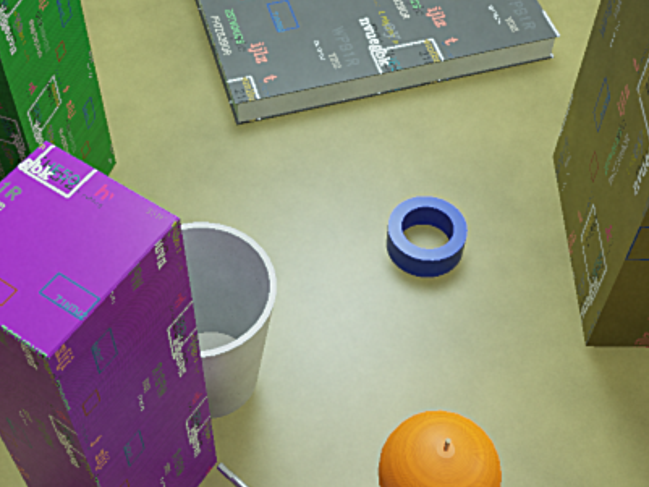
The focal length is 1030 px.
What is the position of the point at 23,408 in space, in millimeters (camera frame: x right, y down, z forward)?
(-120, 66, 410)

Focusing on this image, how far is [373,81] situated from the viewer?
0.70 metres

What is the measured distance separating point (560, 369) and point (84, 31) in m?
0.33

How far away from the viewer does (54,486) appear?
48.5cm

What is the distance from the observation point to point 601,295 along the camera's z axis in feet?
1.87

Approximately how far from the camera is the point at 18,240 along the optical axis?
368 mm

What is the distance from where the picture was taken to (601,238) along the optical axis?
1.875ft

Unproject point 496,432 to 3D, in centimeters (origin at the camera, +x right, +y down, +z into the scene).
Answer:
(9.4, 10.3, 57.2)

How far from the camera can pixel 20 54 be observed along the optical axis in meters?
0.51

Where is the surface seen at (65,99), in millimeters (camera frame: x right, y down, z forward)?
(-147, -82, 576)

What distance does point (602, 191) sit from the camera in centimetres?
56.8

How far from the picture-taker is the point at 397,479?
0.51m

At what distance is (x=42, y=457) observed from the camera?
1.489 feet

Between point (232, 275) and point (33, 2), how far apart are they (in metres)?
0.18
